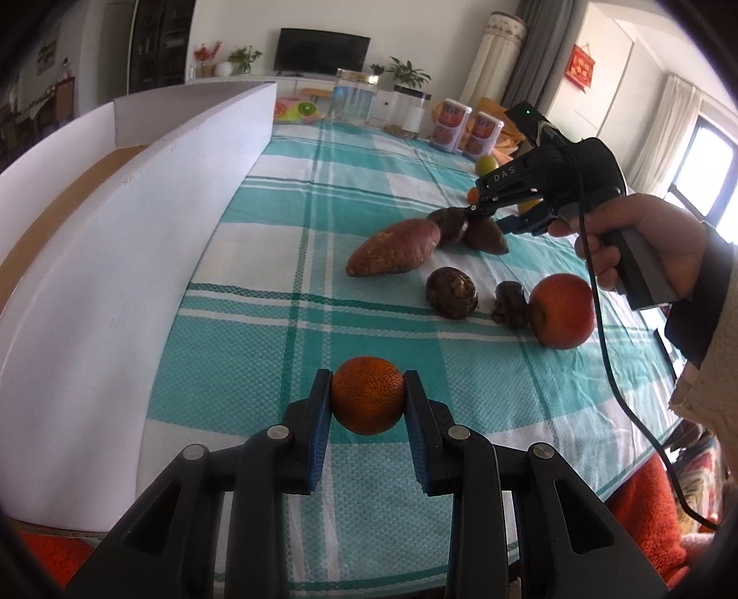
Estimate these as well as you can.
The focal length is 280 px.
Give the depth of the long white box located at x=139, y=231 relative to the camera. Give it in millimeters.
The depth is 98 mm.
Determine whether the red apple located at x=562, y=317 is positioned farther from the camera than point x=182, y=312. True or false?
true
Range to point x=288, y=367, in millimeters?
About 158 mm from the camera.
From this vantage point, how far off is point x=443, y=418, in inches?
Looks like 3.3 in.
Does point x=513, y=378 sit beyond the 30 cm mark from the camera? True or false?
false
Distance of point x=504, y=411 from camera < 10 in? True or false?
true
